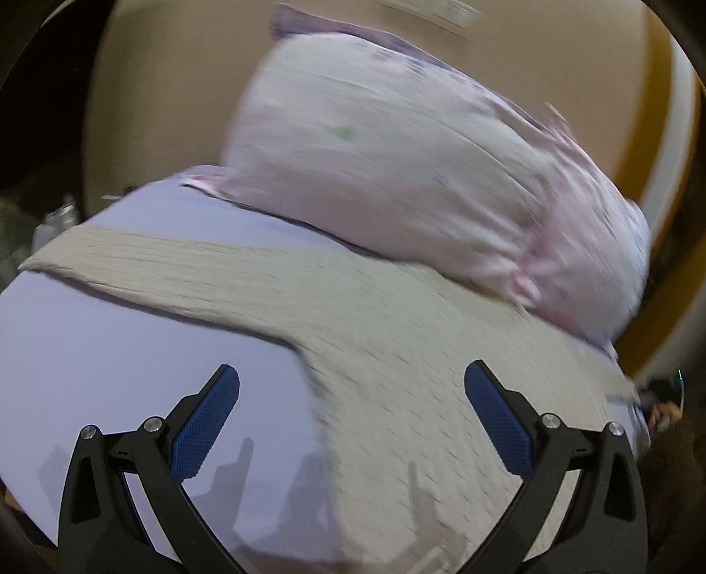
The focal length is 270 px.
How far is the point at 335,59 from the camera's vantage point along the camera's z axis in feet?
0.907

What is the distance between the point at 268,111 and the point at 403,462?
399 millimetres

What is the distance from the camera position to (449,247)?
1.168 feet

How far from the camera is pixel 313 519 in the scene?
106mm

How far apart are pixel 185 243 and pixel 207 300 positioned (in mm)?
93

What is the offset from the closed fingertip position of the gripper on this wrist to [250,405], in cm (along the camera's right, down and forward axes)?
(-6.3, 3.9, 2.0)

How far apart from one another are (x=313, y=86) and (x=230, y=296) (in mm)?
281

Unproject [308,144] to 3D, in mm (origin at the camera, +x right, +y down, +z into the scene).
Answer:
(-54, -174, 300)

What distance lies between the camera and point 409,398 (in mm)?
194

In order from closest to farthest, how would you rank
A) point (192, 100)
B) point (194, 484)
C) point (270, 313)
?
point (194, 484), point (270, 313), point (192, 100)

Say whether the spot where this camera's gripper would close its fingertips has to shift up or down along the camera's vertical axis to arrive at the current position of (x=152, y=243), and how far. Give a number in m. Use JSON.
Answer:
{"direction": "up", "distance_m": 0.081}

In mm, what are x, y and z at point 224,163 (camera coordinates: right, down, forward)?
(-186, -180, 337)

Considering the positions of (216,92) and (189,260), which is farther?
(216,92)

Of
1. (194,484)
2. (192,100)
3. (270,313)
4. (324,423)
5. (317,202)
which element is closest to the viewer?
(194,484)

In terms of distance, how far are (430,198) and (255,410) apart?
0.986ft

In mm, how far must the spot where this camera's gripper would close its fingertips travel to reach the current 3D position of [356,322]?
116

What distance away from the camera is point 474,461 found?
0.159 meters

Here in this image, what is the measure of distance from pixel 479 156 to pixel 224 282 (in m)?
0.340

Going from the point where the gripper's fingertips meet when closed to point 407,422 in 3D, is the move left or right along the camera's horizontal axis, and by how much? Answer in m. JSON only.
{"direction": "right", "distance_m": 0.039}

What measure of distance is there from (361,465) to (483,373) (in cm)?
9.8

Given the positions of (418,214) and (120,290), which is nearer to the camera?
(120,290)

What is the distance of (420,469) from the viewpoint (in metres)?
0.146

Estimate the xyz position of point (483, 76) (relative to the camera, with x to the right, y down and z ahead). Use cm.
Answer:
(28.3, -45.3, 40.6)

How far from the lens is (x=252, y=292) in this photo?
0.758 ft

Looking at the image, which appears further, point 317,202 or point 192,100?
point 192,100

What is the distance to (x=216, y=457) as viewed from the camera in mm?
115

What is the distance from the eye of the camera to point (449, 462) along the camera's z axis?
0.155 meters
